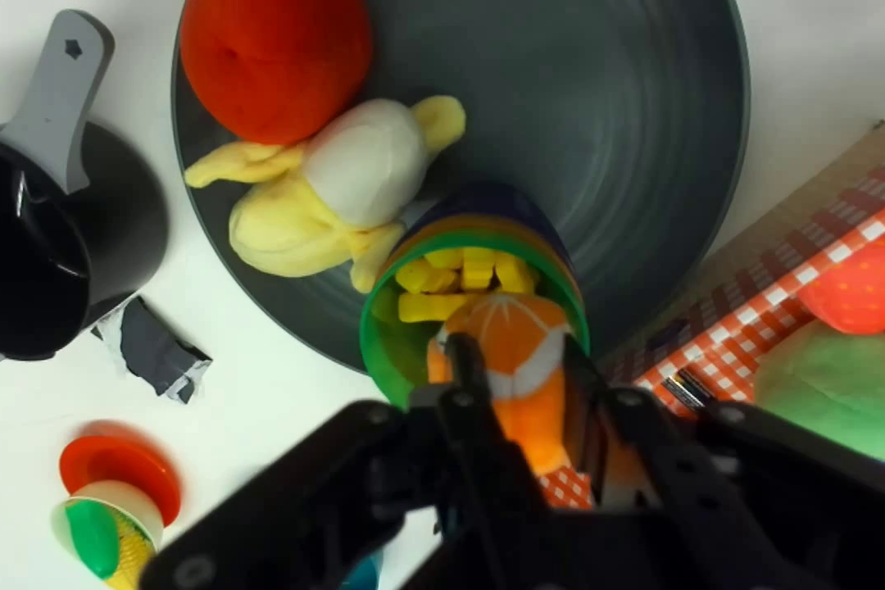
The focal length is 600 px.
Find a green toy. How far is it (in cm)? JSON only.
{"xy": [837, 383], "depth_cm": 24.3}
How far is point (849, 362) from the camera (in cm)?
24.6
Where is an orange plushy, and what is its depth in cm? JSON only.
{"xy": [516, 324], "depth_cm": 16.2}
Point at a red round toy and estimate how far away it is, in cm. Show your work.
Location: (276, 54)
Edges: (185, 72), (366, 72)
Span in pixels = 366 - 185 = 181 px
True span: about 7.2 cm
Depth = focal length * true span / span in pixels = 600 * 7.2 / 181 = 23.9 cm
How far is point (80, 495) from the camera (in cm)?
41.9
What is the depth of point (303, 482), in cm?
10.0
